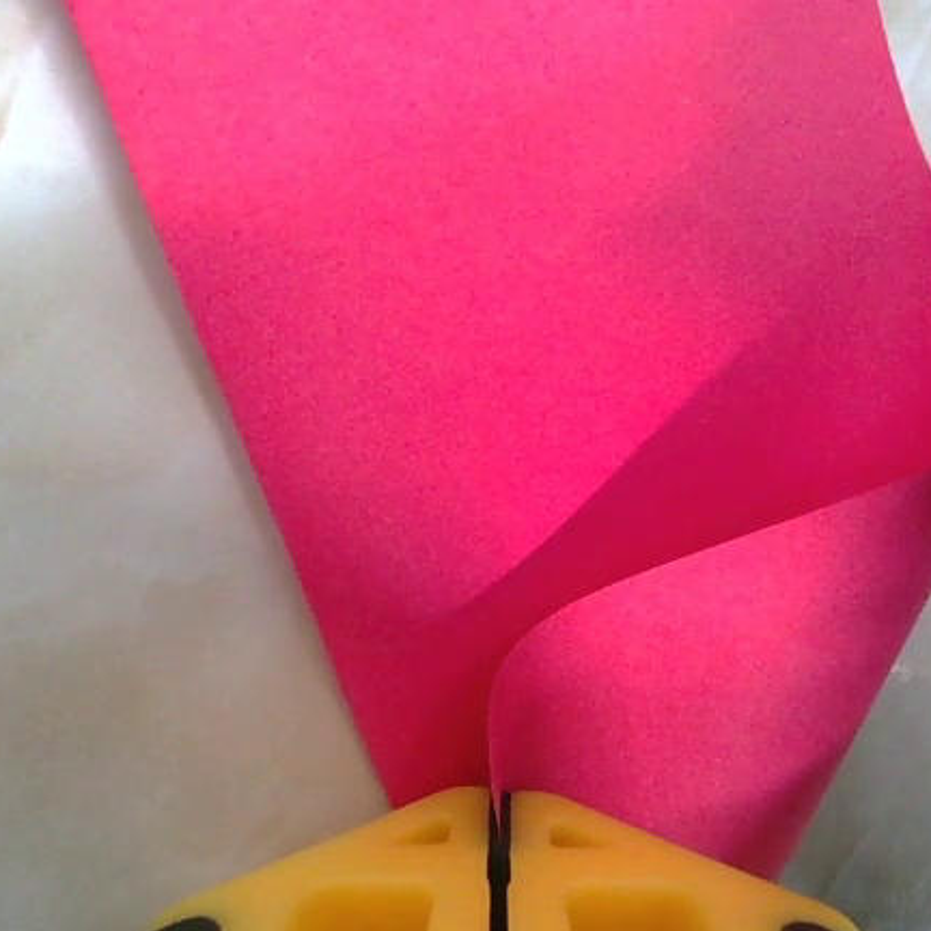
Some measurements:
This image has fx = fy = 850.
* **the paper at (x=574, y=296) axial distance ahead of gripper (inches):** 1
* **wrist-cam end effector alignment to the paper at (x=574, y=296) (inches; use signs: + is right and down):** 0, -2
